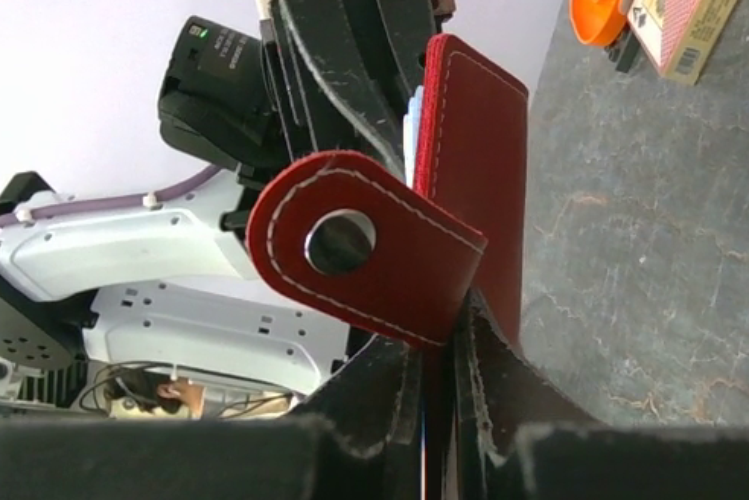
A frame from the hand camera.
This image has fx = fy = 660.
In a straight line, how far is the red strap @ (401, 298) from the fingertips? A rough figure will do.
5 centimetres
